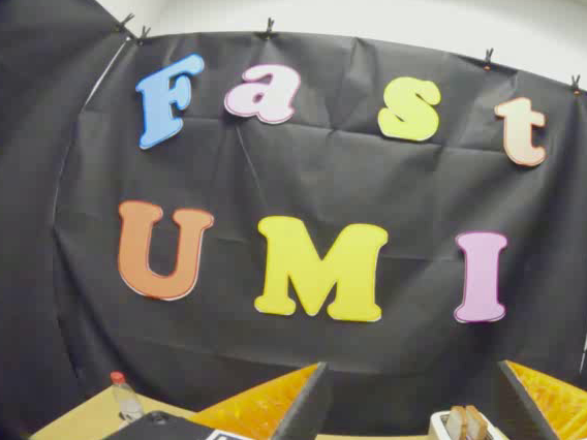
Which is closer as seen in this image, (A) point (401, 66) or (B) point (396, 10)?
(A) point (401, 66)

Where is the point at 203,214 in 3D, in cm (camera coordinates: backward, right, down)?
(-92.1, -26.2, -1.7)

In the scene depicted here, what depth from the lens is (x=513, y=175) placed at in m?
0.858

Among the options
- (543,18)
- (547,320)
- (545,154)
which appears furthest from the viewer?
(543,18)

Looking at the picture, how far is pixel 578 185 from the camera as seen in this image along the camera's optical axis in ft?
2.565

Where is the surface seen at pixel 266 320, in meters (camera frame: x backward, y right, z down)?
(-0.854, -0.090, 0.298)

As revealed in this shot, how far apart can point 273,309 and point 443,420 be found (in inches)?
20.61

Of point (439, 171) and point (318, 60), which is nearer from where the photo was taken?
point (439, 171)

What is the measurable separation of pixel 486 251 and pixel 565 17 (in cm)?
154.7

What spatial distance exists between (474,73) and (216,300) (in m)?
1.181

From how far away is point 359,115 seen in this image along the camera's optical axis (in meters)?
0.939

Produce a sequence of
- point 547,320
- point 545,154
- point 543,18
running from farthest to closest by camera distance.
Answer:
1. point 543,18
2. point 545,154
3. point 547,320

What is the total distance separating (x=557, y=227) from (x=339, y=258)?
68.8cm

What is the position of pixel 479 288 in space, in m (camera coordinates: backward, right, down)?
(-0.805, 0.503, 0.228)

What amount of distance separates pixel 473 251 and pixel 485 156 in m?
0.345

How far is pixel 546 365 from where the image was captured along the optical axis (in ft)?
2.344

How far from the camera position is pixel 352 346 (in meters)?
0.817

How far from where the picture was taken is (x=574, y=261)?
0.750 meters

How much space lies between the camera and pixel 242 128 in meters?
0.960

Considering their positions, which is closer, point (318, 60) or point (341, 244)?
point (341, 244)

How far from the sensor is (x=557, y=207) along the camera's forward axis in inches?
31.59

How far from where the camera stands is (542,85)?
88.7cm

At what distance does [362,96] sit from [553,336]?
105.9cm
